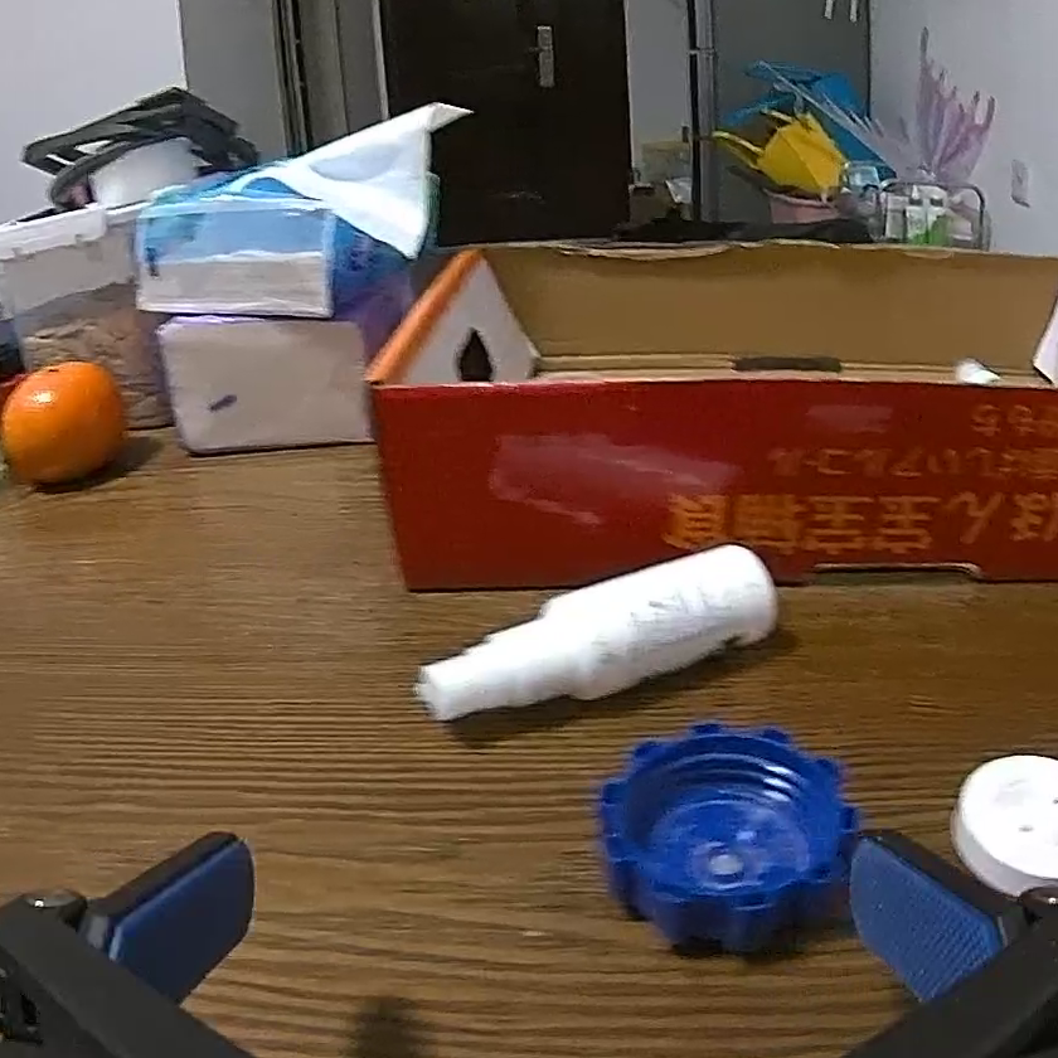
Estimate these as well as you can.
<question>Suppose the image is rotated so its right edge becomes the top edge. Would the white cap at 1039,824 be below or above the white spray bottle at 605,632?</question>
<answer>Above.</answer>
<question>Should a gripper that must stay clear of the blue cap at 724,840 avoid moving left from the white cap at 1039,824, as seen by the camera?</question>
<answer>Yes.</answer>
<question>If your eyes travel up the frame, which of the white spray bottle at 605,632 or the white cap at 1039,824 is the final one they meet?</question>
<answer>The white spray bottle.</answer>
